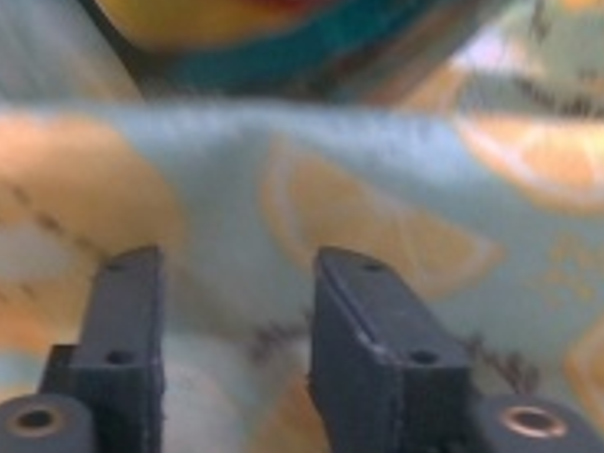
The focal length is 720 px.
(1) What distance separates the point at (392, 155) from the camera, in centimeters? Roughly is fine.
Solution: Approx. 10 centimeters
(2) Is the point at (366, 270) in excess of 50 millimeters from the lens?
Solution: Yes
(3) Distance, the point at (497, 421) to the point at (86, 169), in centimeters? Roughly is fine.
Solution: Approx. 6 centimeters
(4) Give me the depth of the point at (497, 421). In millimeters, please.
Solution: Approx. 71 millimeters
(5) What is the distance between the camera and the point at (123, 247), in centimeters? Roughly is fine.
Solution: Approx. 10 centimeters
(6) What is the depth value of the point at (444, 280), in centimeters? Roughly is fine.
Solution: Approx. 11 centimeters
